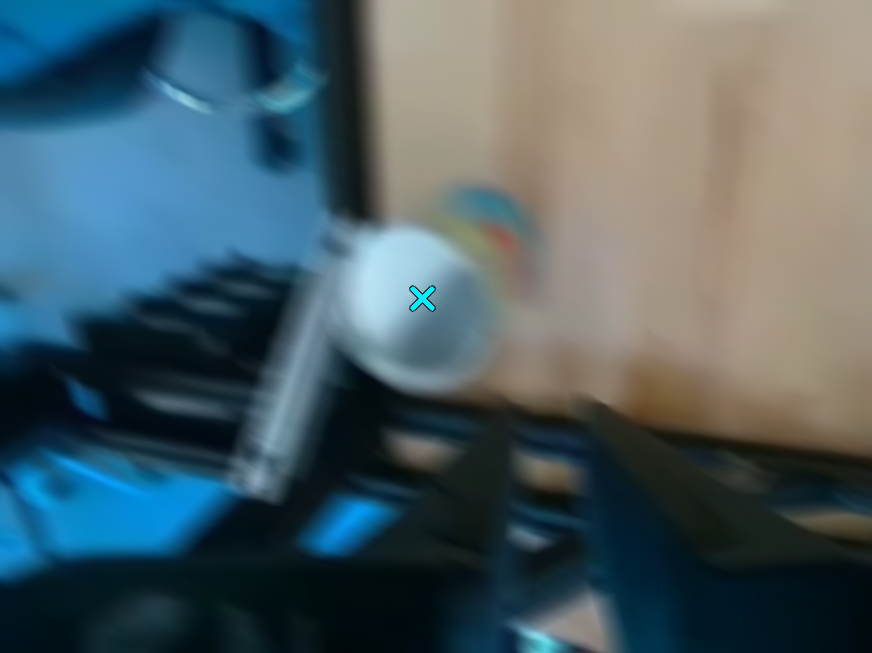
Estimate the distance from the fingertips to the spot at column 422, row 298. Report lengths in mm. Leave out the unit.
127
